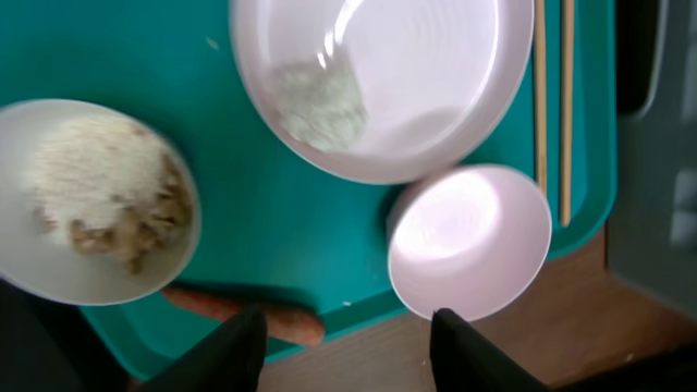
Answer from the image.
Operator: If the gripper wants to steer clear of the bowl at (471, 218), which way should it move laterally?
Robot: Left
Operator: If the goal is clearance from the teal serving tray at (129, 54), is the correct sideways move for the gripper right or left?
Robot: Right
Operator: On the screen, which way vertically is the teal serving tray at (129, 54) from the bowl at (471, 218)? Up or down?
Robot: Up
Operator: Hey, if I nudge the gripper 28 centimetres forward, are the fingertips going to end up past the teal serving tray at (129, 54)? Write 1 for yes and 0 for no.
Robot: 1
